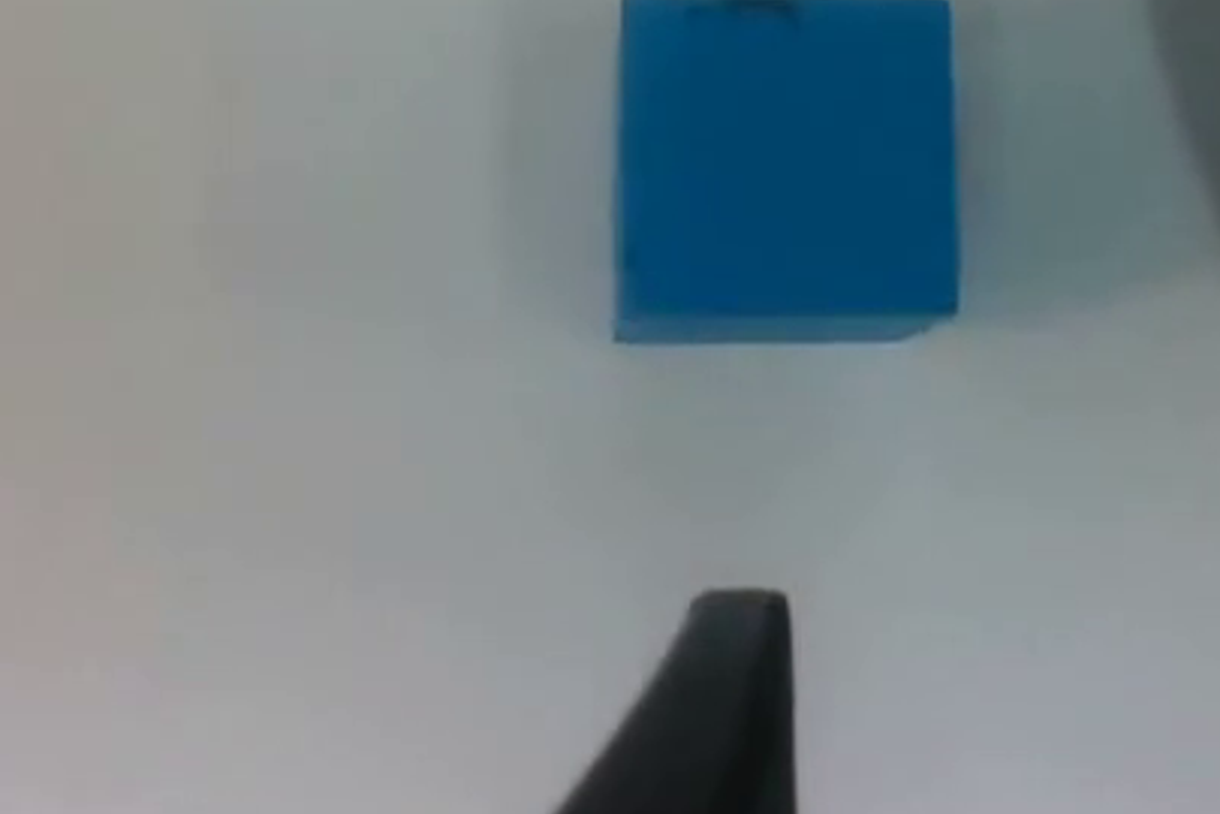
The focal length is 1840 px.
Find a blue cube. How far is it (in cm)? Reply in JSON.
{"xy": [784, 116], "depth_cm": 27.1}
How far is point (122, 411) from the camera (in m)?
0.296
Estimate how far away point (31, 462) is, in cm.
29.3
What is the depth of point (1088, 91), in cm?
33.1
